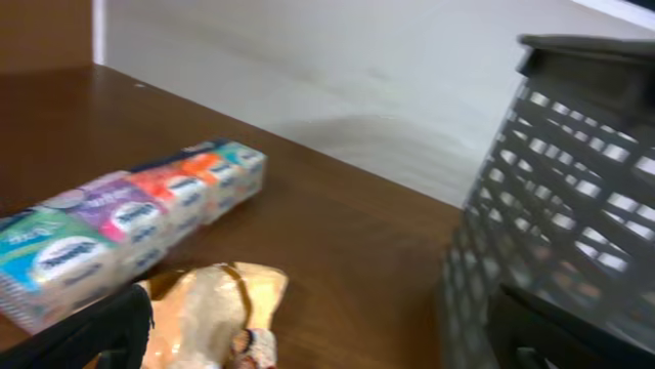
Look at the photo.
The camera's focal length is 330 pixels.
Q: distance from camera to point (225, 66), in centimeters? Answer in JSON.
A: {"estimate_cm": 60.6}
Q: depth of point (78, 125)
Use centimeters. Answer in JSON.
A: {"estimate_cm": 44.6}
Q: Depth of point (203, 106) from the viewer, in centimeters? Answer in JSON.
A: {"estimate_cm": 64.1}
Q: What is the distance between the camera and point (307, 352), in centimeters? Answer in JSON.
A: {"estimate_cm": 27.6}
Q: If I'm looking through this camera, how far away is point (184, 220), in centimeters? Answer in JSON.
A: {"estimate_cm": 30.9}
